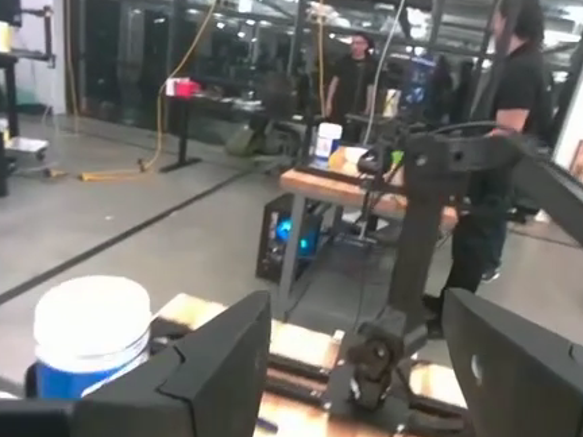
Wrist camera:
[INFO] depth of the surface at (575, 16): 3.90 m
[INFO] camera range to the surface at (320, 162): 2.18 m
[INFO] the surface at (37, 250) depth estimate: 2.83 m
[INFO] viewer distance to the surface at (317, 65): 4.47 m
